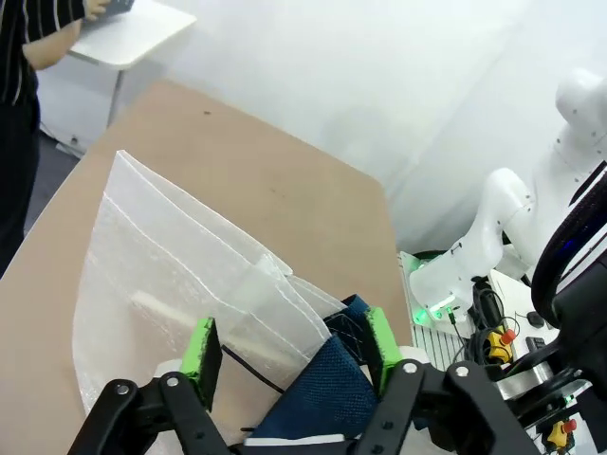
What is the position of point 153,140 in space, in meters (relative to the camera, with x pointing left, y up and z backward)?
(0.264, 0.173, -0.518)

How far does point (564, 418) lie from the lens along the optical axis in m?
0.608

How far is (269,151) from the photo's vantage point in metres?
0.675

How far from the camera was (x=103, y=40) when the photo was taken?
0.590 meters

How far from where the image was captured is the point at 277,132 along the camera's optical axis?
73.7 centimetres

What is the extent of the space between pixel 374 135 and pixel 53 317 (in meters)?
1.244

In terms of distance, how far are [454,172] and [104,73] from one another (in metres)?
1.535

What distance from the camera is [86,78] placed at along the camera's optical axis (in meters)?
1.048

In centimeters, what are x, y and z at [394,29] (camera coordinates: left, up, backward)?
(-27.8, 70.7, -95.8)

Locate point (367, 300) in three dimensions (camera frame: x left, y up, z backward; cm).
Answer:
(-9.5, -9.4, -55.2)

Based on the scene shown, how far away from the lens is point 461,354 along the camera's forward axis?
80.1cm

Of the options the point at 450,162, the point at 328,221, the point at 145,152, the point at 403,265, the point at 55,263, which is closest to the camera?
the point at 55,263

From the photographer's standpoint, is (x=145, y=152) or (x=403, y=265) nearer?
(x=145, y=152)

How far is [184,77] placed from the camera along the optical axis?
109.8cm

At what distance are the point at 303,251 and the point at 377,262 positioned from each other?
16.6 cm

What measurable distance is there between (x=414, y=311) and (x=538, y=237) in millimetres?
354

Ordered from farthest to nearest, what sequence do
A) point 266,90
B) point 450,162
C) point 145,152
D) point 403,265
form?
1. point 450,162
2. point 266,90
3. point 403,265
4. point 145,152

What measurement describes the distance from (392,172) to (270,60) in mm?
703

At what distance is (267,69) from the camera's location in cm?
108.1

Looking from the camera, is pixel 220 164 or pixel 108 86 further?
pixel 108 86

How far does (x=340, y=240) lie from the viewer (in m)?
0.618

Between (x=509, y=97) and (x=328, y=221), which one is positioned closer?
(x=328, y=221)

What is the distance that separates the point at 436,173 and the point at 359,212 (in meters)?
0.908
